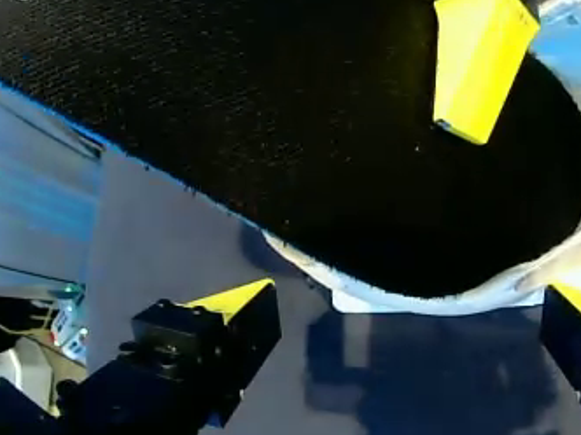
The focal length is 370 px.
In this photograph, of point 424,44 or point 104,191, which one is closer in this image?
point 424,44

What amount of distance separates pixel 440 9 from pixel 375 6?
22 mm

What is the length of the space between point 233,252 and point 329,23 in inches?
7.23

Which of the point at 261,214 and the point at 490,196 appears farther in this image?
the point at 490,196

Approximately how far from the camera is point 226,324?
3.44 inches

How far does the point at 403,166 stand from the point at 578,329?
0.204ft

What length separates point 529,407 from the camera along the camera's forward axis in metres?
0.150

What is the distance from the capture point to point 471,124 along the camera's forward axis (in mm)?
79

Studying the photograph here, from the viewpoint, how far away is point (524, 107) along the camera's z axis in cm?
9.5

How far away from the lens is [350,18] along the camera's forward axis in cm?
6.9

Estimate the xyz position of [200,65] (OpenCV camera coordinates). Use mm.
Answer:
(-17, -25, 60)

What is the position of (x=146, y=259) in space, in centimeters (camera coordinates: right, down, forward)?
(-11.1, 3.4, 26.4)

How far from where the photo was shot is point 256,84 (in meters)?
0.064

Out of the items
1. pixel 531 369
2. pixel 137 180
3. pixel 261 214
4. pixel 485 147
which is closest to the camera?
pixel 261 214

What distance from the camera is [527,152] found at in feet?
0.320

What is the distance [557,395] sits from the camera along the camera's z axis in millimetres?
145

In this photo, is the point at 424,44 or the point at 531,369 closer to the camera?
the point at 424,44

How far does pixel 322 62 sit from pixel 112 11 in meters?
0.043

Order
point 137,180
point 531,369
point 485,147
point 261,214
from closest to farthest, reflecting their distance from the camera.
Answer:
point 261,214
point 485,147
point 531,369
point 137,180

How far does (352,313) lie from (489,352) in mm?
77

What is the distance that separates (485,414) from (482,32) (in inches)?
7.36

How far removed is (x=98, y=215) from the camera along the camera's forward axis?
29.7cm

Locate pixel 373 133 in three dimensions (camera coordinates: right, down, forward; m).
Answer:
(0.017, -0.018, 0.075)
